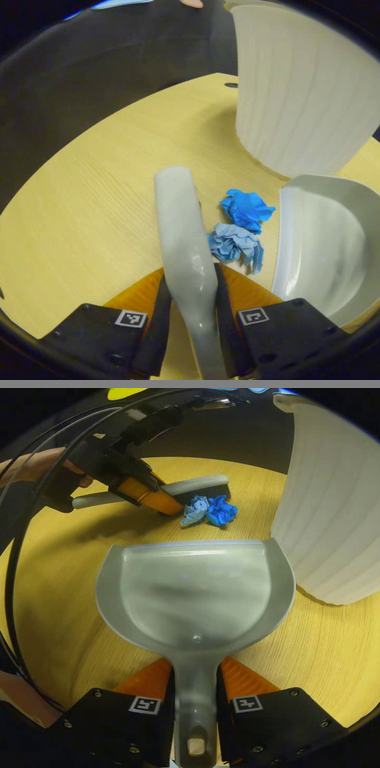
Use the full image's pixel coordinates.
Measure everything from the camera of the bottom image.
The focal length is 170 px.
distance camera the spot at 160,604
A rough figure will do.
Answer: Approx. 17 cm
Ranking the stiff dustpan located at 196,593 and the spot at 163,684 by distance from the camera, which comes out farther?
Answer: The stiff dustpan located at 196,593
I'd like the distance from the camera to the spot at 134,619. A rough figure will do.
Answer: Approx. 16 cm
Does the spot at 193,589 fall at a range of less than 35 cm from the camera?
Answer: Yes
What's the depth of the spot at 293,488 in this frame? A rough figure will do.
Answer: Approx. 12 cm
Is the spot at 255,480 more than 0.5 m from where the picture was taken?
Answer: No
